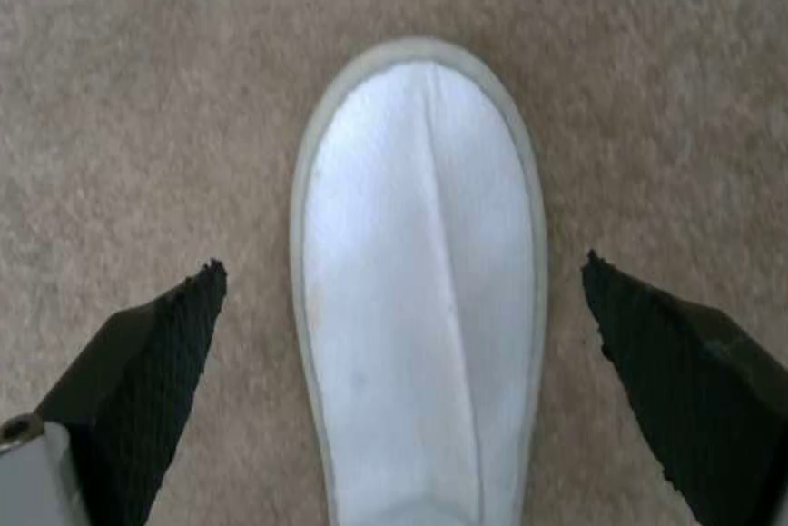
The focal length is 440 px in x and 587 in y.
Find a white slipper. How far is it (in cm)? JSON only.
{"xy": [420, 314], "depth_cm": 17.3}
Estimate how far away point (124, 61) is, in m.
0.201
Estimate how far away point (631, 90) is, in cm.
19.6
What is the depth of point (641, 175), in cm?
20.0
